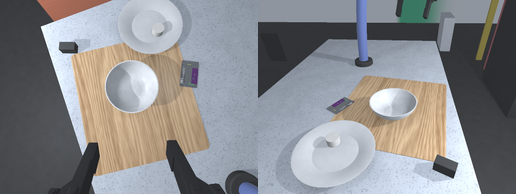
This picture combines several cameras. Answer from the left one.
point (255, 144) z distance from camera: 0.415 m.
measured distance the card located at (189, 74) to the plate located at (143, 22): 0.230 m.
spatial distance the cylinder located at (158, 29) to point (17, 138): 1.378 m.
the bowl located at (131, 86) z-depth: 0.444 m.
the plate located at (143, 22) distance from viewpoint: 0.476 m.
distance camera to the cylinder located at (158, 29): 0.447 m.
line length the block located at (68, 47) to point (255, 144): 0.636 m.
measured distance point (112, 87) to the bowl located at (131, 86): 0.060 m.
